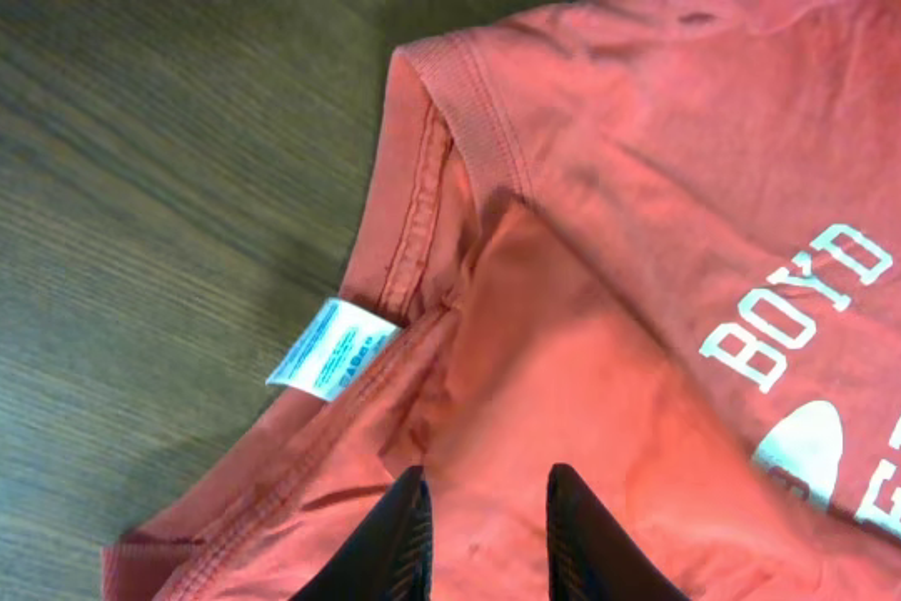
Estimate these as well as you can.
**Question:** Against the white tag, is the orange-red fabric at column 634, row 149 positioned right or left in this shot?
**Answer:** right

**Question:** If the robot picked up the white tag, would it need to carry it left or right to reach the small white logo?
**Answer:** right

**Question:** Compared with 6 centimetres, is the white tag narrower?
**Answer:** Yes.

**Question:** Measured from the white tag, is the orange-red fabric at column 634, row 149 up or down in the camera frame?
**Answer:** up

**Question:** Which direction in the image, down or up, should the orange-red fabric at column 634, row 149 be moved toward the small white logo?
**Answer:** down

